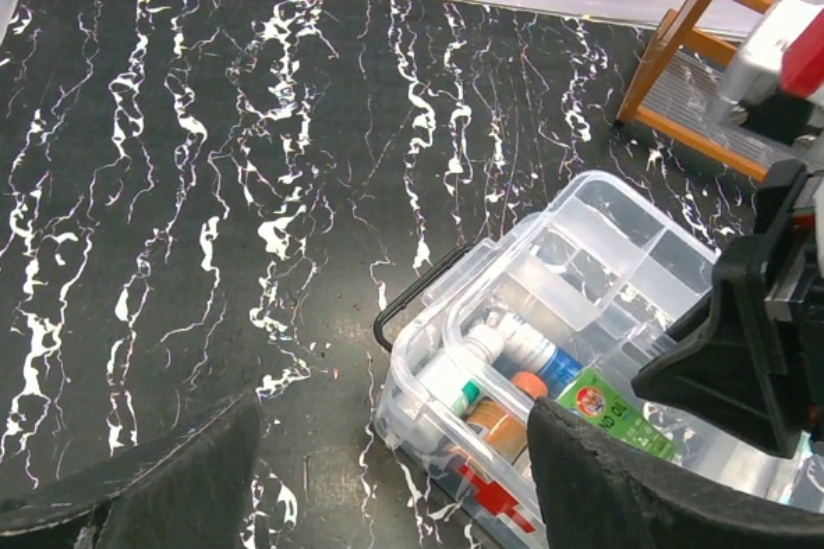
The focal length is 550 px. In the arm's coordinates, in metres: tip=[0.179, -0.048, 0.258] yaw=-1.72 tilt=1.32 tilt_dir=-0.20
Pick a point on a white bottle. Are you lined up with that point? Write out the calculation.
White bottle: at (456, 386)
Going straight down, the gripper lands at: (332, 521)
Error right in the picture ≈ 0.077 m
Error up in the picture ≈ 0.084 m
Picture right, in the arm's axes = (cos(yaw), sin(yaw)) = (cos(-1.72), sin(-1.72)) = (-0.149, -0.989)
Picture up, in the arm's axes = (-sin(yaw), cos(yaw)) = (0.989, -0.149)
Move = error right × picture right + error up × picture up = 0.077 × (-0.149, -0.989) + 0.084 × (0.989, -0.149) = (0.072, -0.089) m
Target = tip + move = (0.179, -0.048) + (0.072, -0.089) = (0.251, -0.137) m
Distance to move = √(0.072² + (-0.089)²) = 0.114 m
Lined up (within 0.02 m)? 0.114 ≥ 0.02, so no
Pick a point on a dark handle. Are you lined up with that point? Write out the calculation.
Dark handle: at (410, 296)
Going straight down, the gripper lands at: (332, 521)
Error right in the picture ≈ 0.053 m
Error up in the picture ≈ 0.176 m
Picture right, in the arm's axes = (cos(yaw), sin(yaw)) = (cos(-1.72), sin(-1.72)) = (-0.149, -0.989)
Picture up, in the arm's axes = (-sin(yaw), cos(yaw)) = (0.989, -0.149)
Move = error right × picture right + error up × picture up = 0.053 × (-0.149, -0.989) + 0.176 × (0.989, -0.149) = (0.166, -0.079) m
Target = tip + move = (0.179, -0.048) + (0.166, -0.079) = (0.345, -0.127) m
Distance to move = √(0.166² + (-0.079)²) = 0.184 m
Lined up (within 0.02 m)? 0.184 ≥ 0.02, so no
